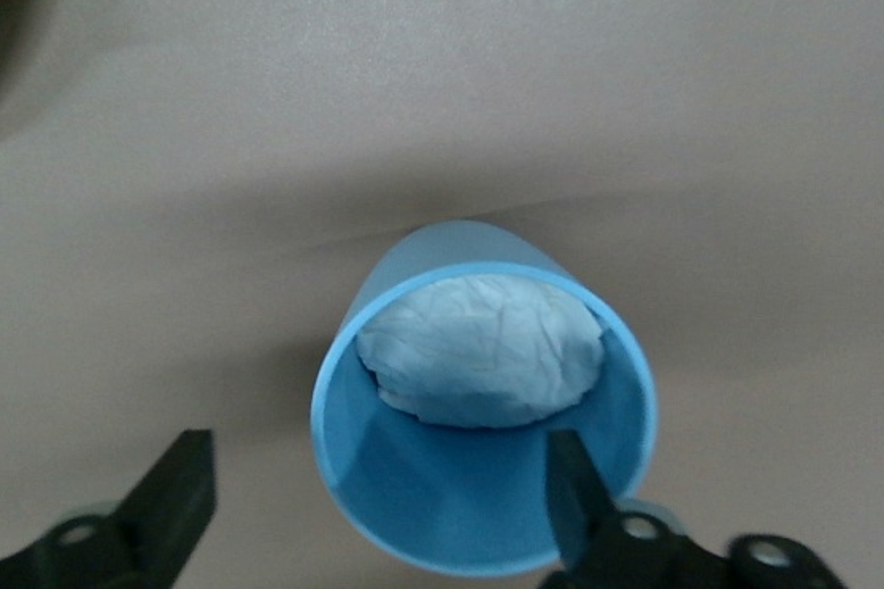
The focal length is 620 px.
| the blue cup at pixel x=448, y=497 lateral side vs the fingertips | Right. |
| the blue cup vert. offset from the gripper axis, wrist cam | 1.6 cm down. |
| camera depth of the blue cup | 16.9 cm. |
